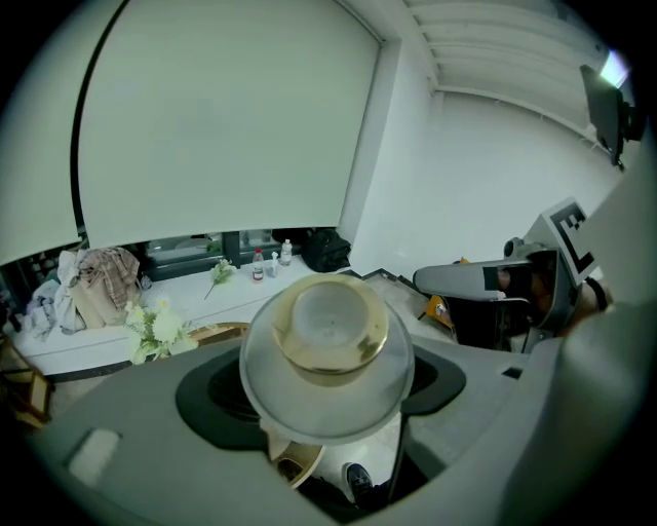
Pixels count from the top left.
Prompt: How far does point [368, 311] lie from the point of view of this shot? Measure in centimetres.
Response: 7.2 centimetres, roughly.

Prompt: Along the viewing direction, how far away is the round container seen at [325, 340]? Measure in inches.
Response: I'd estimate 2.7 inches.

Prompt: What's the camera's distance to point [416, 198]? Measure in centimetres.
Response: The camera is 176.9 centimetres from point [416, 198].

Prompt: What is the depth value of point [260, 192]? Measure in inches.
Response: Maybe 32.4 inches.

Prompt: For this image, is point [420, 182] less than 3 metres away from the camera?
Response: yes

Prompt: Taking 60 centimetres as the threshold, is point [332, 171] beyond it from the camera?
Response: yes

